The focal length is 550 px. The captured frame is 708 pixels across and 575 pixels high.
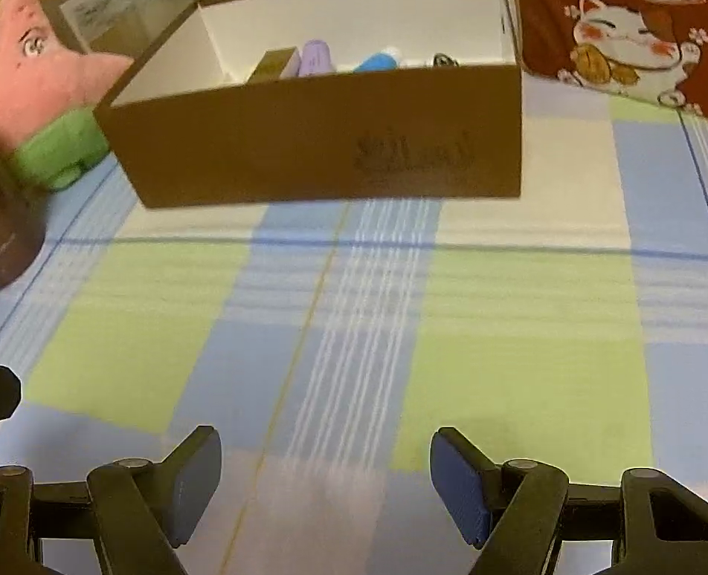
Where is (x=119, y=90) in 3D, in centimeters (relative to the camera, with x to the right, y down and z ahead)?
(-20.7, -17.8, 44.3)

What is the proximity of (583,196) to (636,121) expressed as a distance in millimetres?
132

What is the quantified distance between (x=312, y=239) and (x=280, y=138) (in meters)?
0.082

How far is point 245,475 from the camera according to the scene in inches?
12.03

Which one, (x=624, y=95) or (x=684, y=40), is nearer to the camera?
(x=684, y=40)

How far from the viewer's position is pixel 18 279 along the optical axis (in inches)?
18.60

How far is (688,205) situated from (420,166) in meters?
0.219

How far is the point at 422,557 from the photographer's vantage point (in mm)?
258

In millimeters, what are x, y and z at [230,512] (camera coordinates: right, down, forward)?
(-69, 128, 291)

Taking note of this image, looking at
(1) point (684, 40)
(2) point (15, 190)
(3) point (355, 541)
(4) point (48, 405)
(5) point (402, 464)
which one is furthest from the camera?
(2) point (15, 190)

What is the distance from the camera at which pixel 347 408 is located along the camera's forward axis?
32.6 cm

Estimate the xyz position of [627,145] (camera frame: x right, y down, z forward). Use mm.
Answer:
(242, -127, 439)

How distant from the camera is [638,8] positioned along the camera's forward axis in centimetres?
41.0

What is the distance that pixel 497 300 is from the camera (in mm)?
360

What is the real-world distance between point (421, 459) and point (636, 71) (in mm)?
416

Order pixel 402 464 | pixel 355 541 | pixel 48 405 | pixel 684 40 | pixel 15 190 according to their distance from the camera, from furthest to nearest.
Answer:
pixel 15 190 > pixel 684 40 > pixel 48 405 > pixel 402 464 > pixel 355 541

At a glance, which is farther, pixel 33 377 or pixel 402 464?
pixel 33 377

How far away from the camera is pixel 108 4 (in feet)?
2.042

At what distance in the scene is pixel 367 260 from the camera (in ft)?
1.327

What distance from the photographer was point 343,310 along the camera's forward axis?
1.240ft

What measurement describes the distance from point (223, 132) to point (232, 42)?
0.837ft

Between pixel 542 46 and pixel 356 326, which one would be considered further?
pixel 542 46

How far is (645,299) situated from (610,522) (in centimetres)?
29.8
